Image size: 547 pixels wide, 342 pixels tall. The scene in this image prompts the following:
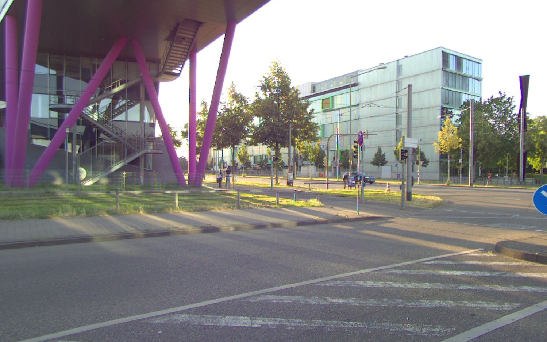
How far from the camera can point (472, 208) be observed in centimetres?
1701

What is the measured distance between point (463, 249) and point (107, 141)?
96.4 feet

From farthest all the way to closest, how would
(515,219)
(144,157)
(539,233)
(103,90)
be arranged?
(144,157) > (103,90) > (515,219) > (539,233)

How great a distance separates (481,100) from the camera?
71.1 m

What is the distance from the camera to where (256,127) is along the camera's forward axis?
4026 centimetres

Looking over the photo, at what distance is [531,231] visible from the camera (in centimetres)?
915

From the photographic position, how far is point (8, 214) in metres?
10.2

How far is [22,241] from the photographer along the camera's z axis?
7.51 meters

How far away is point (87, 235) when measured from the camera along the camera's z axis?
27.0 ft

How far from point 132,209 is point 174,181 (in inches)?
800

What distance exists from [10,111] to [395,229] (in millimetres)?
27042

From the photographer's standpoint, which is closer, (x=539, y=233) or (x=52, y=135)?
(x=539, y=233)

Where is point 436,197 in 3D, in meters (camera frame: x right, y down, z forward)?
(9.54, 1.48, 21.58)

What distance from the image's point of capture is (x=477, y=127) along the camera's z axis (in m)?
60.4

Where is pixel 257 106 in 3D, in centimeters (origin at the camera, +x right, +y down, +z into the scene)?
(-171, -644, 3725)

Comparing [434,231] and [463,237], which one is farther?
[434,231]

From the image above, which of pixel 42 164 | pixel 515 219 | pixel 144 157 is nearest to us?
pixel 515 219

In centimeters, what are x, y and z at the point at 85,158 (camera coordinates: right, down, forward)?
(-1776, -112, 3301)

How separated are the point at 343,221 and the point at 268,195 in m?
9.84

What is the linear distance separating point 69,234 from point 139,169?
82.7 feet

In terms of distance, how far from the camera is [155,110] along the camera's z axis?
3071 centimetres

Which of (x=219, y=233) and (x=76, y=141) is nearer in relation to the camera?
(x=219, y=233)

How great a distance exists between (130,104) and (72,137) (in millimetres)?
10996
